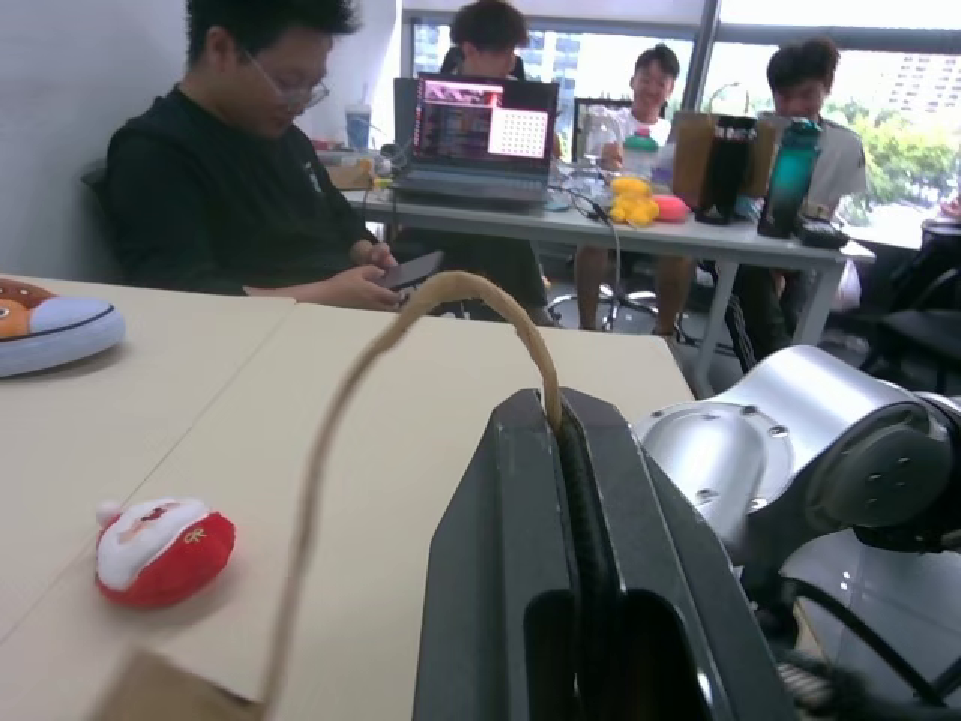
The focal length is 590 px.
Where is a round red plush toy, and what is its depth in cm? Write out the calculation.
Pixel: (161, 549)
Edges: (165, 499), (165, 604)
Size in the image = 604 - 499 = 105 px
Physical size ≈ 4.9 cm
Distance from the camera = focal length × physical size / size in the image = 590 × 4.9 / 105 = 27.5 cm
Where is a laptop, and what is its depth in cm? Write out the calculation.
Pixel: (482, 128)
Edges: (415, 132), (551, 146)
Size in the image = √((551 - 415)² + (146 - 132)²) = 137 px
Physical size ≈ 30.0 cm
Distance from the camera = focal length × physical size / size in the image = 590 × 30.0 / 137 = 129.2 cm
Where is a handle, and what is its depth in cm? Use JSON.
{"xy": [448, 286], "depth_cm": 9.9}
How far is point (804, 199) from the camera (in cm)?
109.4
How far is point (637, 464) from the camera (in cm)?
7.2
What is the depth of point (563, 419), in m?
0.085
